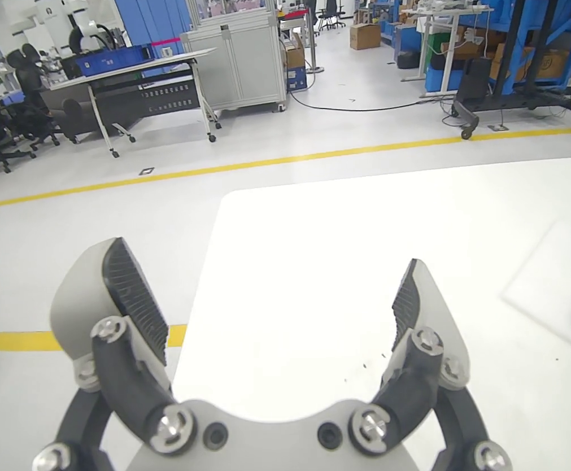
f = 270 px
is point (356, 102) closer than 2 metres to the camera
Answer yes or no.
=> No.
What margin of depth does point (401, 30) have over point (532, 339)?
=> 3.36 metres.
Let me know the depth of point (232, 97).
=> 2.90 metres.
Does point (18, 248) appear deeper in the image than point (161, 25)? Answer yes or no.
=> No.
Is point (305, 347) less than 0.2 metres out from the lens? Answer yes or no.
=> No.
